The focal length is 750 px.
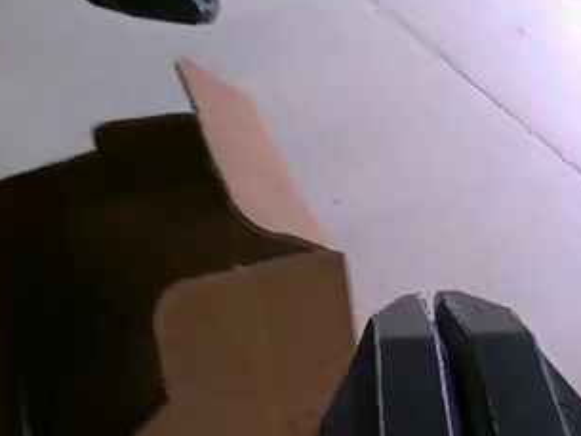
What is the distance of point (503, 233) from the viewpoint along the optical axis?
10.40 inches

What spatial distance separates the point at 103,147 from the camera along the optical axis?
19.6 cm

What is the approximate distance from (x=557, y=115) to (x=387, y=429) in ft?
0.938

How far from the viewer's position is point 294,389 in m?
0.126

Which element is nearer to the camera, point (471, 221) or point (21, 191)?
point (21, 191)

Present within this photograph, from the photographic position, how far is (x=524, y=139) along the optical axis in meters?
0.308

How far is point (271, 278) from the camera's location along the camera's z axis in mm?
121

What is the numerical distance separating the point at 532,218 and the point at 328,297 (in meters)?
0.168

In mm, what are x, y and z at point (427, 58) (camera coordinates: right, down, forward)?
(66, -76, 360)

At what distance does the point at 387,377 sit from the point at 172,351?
54 mm

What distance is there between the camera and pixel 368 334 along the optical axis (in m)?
0.079

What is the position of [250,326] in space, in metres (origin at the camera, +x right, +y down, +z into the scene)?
(-0.006, 0.018, 0.120)

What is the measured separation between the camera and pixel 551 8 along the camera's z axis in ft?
1.297

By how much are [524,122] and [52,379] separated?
0.216 m

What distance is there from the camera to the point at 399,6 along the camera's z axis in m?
0.398

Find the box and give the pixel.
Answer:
[134,435]
